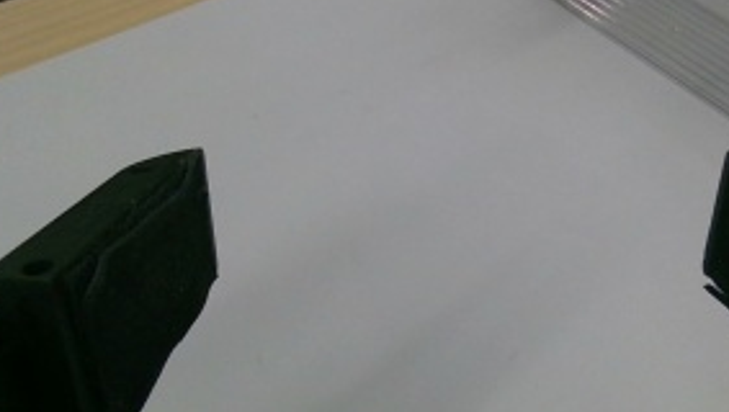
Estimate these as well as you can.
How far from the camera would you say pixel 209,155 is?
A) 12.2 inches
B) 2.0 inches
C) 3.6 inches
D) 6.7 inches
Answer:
A
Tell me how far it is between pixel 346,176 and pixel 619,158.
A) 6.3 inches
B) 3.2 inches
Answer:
A
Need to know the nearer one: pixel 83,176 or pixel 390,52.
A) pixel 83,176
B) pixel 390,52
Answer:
A
